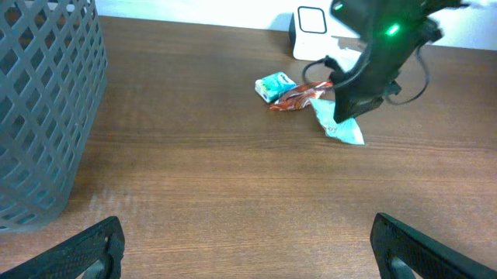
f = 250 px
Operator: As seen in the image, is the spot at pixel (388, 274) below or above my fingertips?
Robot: below
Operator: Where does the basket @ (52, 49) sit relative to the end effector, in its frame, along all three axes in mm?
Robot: 218 millimeters left, 41 millimeters up, 221 millimeters forward
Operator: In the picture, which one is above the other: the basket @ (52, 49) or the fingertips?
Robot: the basket @ (52, 49)
